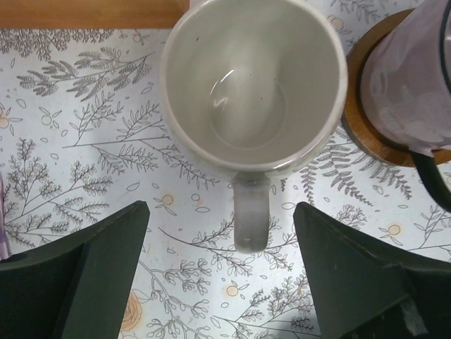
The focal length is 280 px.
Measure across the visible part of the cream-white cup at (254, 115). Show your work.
Actual span ≈ 7.7 cm
Edge pixels: (161, 60), (316, 153)
Span in pixels = √((316 - 161)² + (153 - 60)²) = 181 px
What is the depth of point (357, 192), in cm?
20.7
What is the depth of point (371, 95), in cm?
17.2
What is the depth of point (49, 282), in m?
0.07
